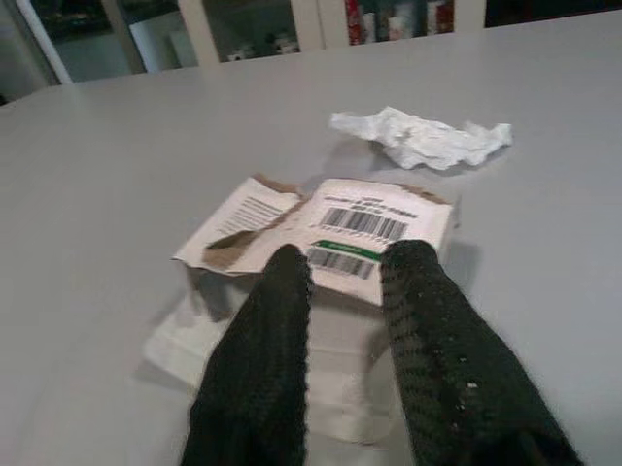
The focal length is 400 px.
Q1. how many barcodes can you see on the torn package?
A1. two barcodes

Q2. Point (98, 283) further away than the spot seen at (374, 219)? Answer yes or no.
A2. yes

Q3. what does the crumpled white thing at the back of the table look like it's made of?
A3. it looks like thin paper, maybe a tissue or napkin.

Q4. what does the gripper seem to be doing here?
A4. it seems to be reaching in to pick up trash from the table.

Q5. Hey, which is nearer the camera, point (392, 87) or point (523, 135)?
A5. point (523, 135)

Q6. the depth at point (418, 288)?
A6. approx. 77 millimeters

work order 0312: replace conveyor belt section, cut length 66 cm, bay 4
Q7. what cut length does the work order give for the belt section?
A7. 66 cm

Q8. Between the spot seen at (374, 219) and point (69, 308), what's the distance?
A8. approx. 156 millimeters

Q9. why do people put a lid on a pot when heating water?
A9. the lid keeps the heat in so the water boils faster.

